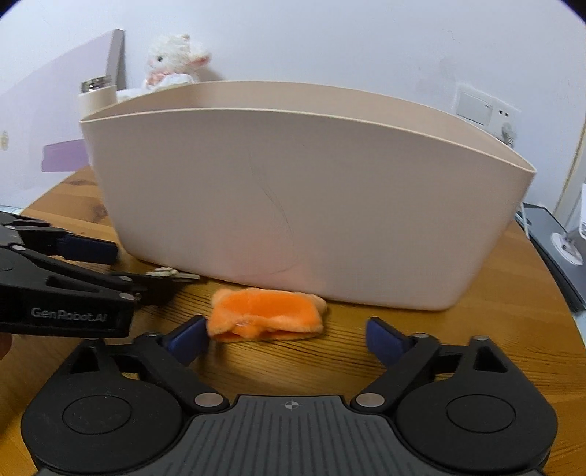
Prompt: What depth would a depth sensor at the camera report for the surface at 418,357?
(A) 7.6 cm
(B) 3.8 cm
(C) 30.8 cm
(D) 15.3 cm
Response: A

Prompt: What depth would a depth sensor at the camera report for the surface at 201,321?
(A) 27.1 cm
(B) 13.1 cm
Response: B

Prompt: What depth would a depth sensor at the camera report for the surface at 418,126?
(A) 118.1 cm
(B) 24.7 cm
(C) 54.1 cm
Response: B

Prompt: What depth would a depth sensor at the camera report for the surface at 108,127?
(A) 10.8 cm
(B) 23.1 cm
Response: A

Prompt: What depth would a depth sensor at the camera report for the surface at 176,171?
(A) 7.9 cm
(B) 12.1 cm
Response: B

Prompt: What depth would a depth sensor at the camera report for the surface at 489,309?
(A) 10.2 cm
(B) 17.8 cm
Response: B

